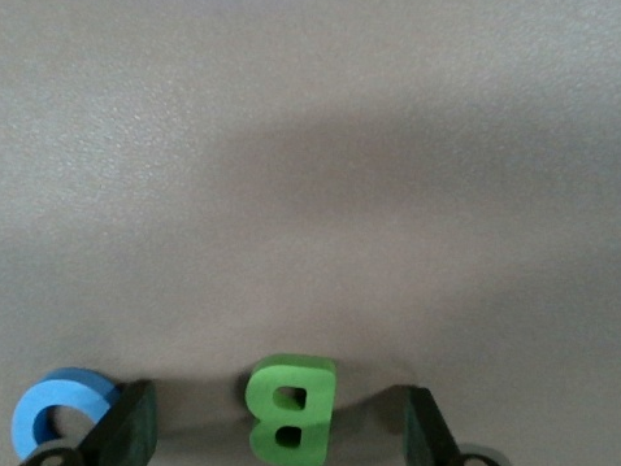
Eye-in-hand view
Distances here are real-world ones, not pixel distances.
The straight-line distance between the spot at x=363, y=297 and the spot at x=65, y=201 is 8.7 centimetres.
Measured in 3D, the distance from the spot at x=442, y=82 to the spot at x=121, y=317 is 11.1 centimetres.
Relative to the camera, the spot at x=121, y=317 sits at a depth of 14.4 centimetres.
The spot at x=481, y=169 lies at a distance from the spot at x=114, y=107 of about 10.1 centimetres.
The spot at x=442, y=82 sits 13.5 centimetres from the camera.
